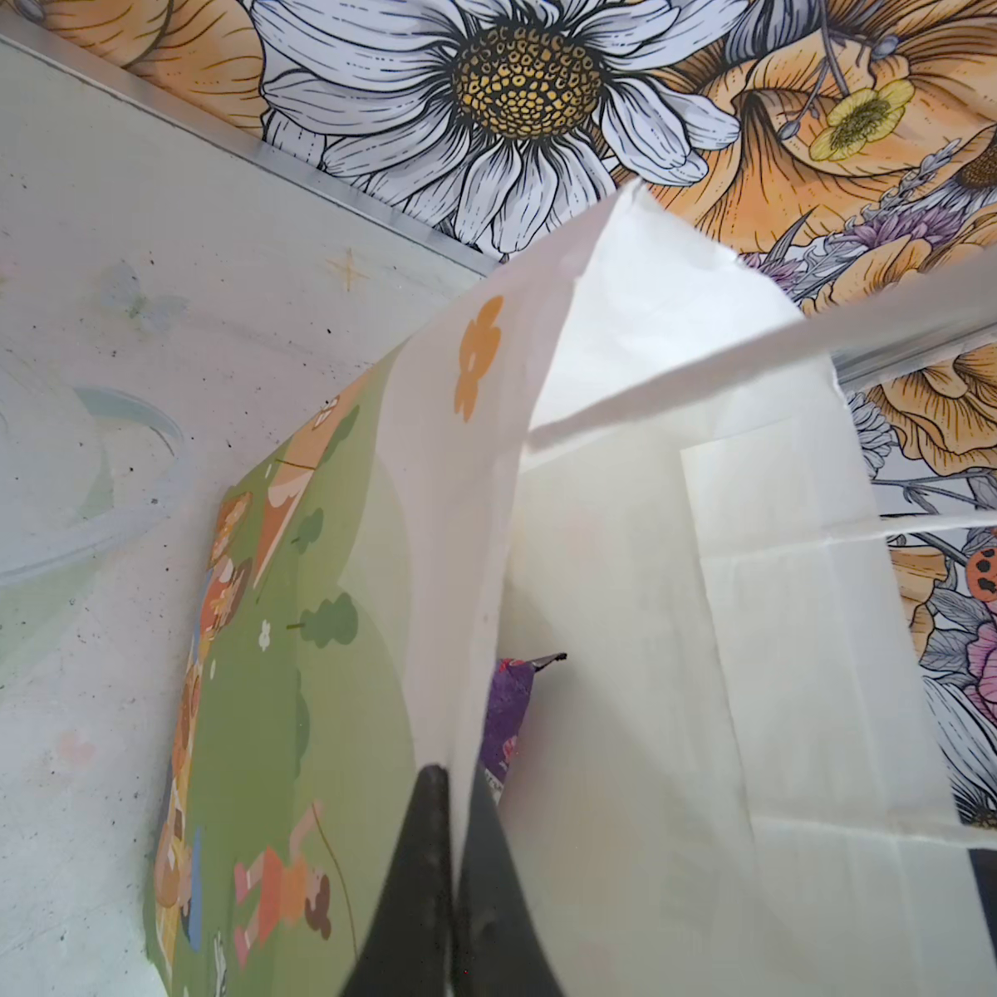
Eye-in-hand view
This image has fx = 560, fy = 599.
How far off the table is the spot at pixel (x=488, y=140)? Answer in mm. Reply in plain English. Its height is 79 millimeters.
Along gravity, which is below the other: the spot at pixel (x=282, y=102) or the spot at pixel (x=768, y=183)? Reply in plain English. It's the spot at pixel (x=282, y=102).
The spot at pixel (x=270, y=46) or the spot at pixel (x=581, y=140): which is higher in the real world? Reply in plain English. It's the spot at pixel (x=581, y=140).
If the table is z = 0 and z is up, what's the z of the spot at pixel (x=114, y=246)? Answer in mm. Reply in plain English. It's 0 millimeters up.
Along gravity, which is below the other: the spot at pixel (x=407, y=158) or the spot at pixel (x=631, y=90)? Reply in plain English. The spot at pixel (x=407, y=158) is lower.
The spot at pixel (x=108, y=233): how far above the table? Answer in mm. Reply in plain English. It's 0 millimeters up.
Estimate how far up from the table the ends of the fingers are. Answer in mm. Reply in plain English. The tips are 236 millimeters up.
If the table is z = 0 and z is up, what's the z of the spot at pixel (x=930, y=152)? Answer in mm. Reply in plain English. It's 265 millimeters up.
